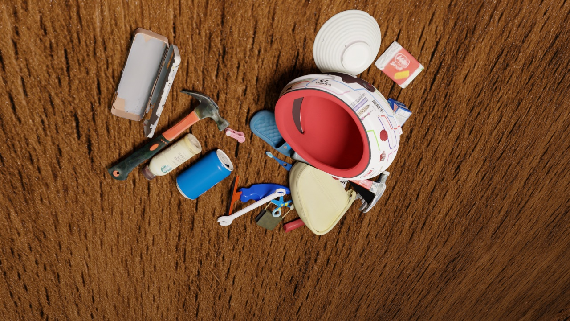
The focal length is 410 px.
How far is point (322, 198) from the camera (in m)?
1.171
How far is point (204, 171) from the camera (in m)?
1.067
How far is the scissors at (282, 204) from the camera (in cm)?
125.1
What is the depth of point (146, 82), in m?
0.854
